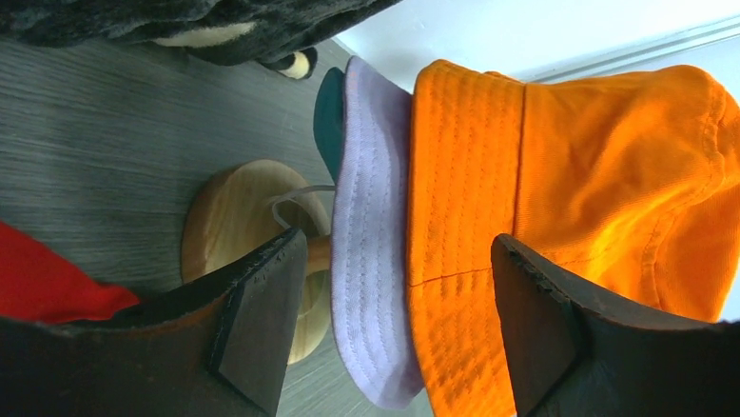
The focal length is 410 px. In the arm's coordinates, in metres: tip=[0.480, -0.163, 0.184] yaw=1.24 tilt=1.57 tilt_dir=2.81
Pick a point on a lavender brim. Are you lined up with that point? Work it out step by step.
Lavender brim: at (365, 274)
Where the gripper would land if it went straight down: (340, 254)
Gap right in the picture: about 0.016 m
Gap up in the picture: about -0.001 m
Picture right, in the arm's axes = (cos(yaw), sin(yaw)) = (cos(1.24), sin(1.24)) = (0.325, 0.946)
Picture up, in the arm's axes = (-sin(yaw), cos(yaw)) = (-0.946, 0.325)
Move = gap right * picture right + gap up * picture up = 0.016 * (0.325, 0.946) + (-0.001) * (-0.946, 0.325) = (0.006, 0.015) m
Goal = tip + move = (0.480, -0.163) + (0.006, 0.015) = (0.486, -0.148) m
Length of the move = sqrt(0.006^2 + 0.015^2) = 0.016 m
Lined up (within 0.02 m)? 0.016 < 0.02, so yes
